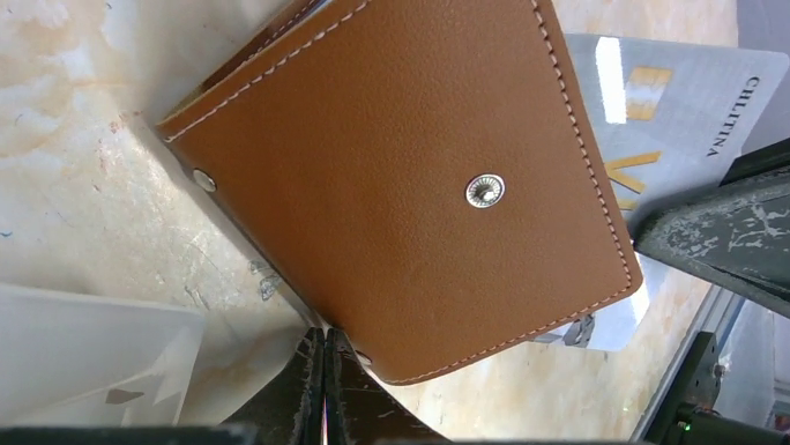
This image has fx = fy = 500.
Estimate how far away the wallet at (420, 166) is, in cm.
11.4
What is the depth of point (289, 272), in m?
0.135
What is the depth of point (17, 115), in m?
0.100
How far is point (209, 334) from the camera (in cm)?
13.2
